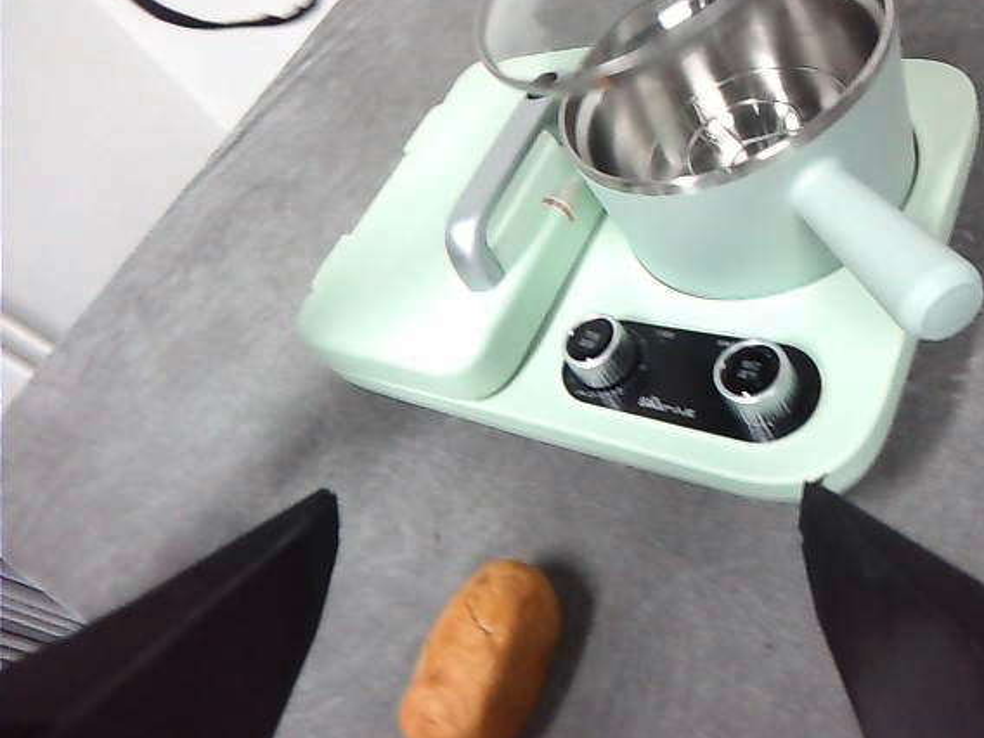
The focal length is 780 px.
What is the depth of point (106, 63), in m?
1.339
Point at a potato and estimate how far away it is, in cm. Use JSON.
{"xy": [482, 676], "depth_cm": 34.2}
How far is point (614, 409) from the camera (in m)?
0.379
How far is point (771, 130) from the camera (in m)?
0.383
